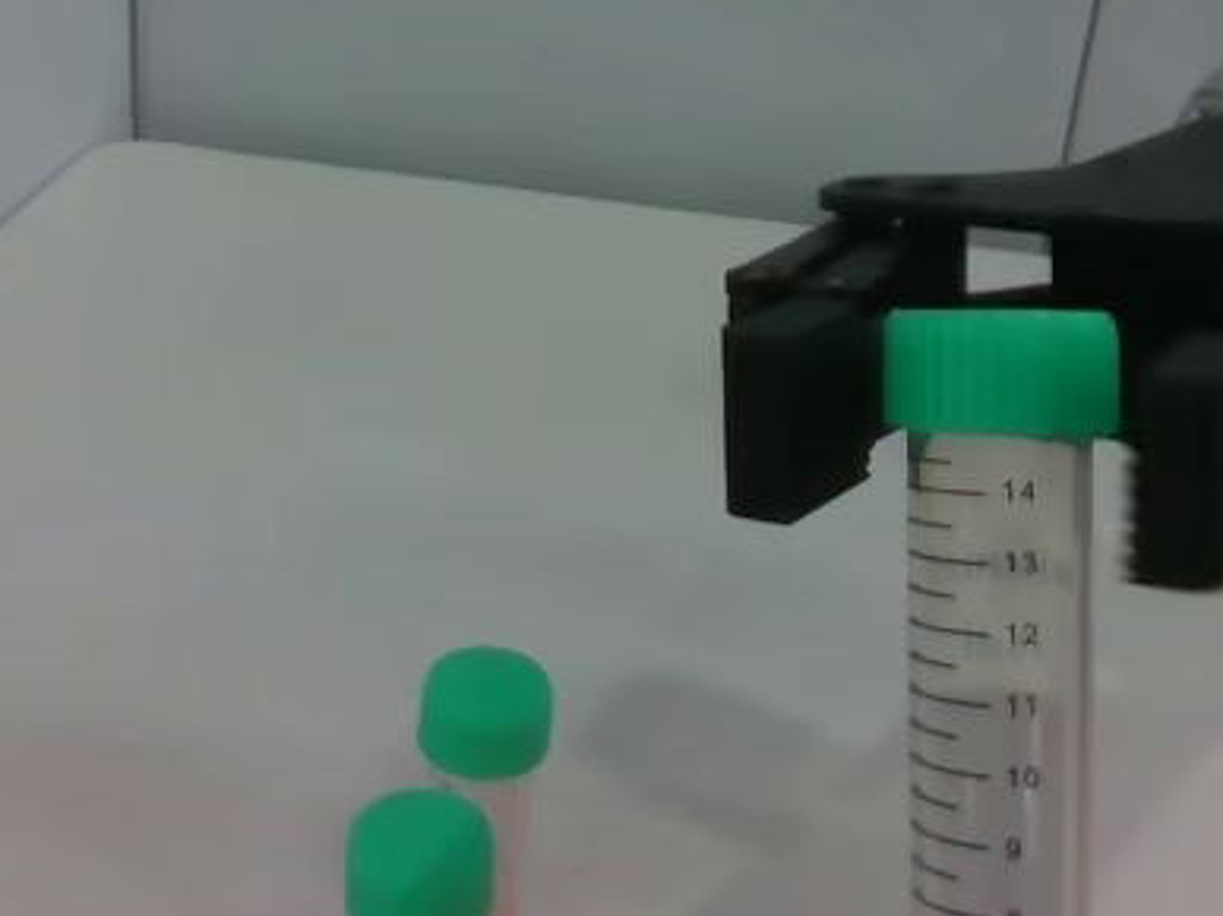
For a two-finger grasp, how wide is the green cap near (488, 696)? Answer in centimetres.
2.0 cm
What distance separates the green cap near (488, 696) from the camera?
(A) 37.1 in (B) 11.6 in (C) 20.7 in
B
